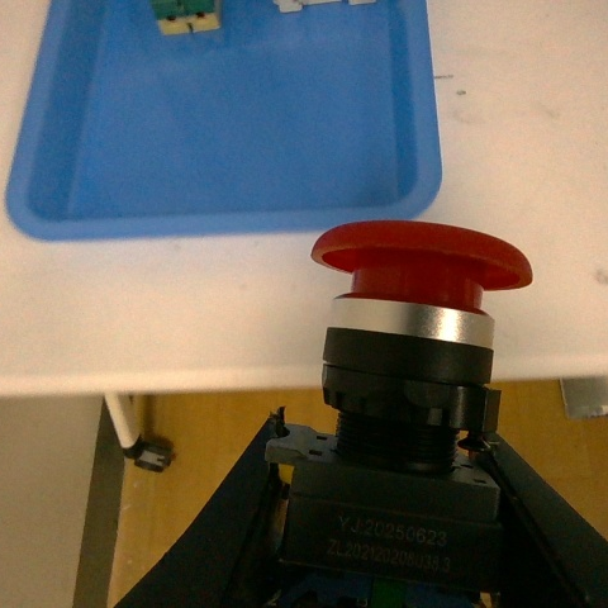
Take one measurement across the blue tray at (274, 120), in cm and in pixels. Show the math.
True span ≈ 27.6 cm
Edge pixels: (24, 119), (435, 119)
Apparent span = 435 - 24 = 411 px
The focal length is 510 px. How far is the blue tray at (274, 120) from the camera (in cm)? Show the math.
Depth = focal length × true span / apparent span = 510 × 27.6 / 411 = 34.2 cm
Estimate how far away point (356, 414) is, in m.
0.078
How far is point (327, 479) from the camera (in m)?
0.072
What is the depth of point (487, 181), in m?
0.328
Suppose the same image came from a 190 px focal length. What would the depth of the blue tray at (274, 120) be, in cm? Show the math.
Depth = focal length × true span / apparent span = 190 × 27.6 / 411 = 12.8 cm
